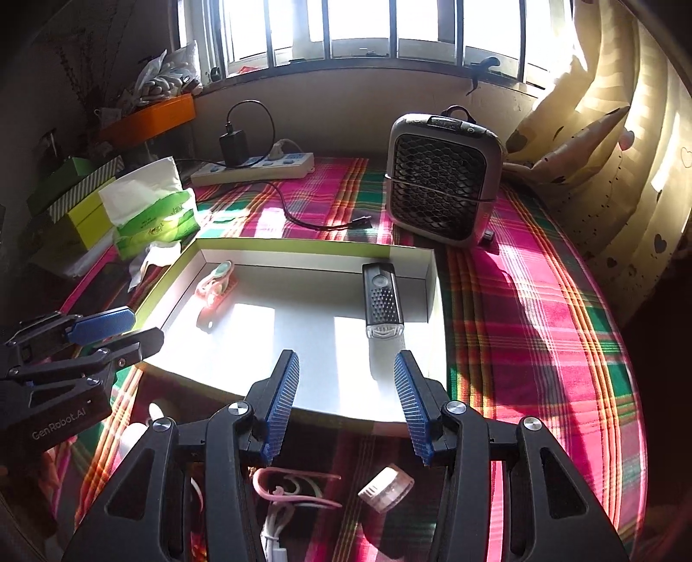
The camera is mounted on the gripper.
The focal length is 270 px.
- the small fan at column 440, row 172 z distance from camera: 0.22 meters
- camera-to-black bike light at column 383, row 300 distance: 0.20 meters
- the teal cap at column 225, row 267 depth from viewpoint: 0.23 meters
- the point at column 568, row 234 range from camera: 0.30 meters
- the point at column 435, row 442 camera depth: 0.07 meters
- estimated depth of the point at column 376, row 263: 0.22 meters
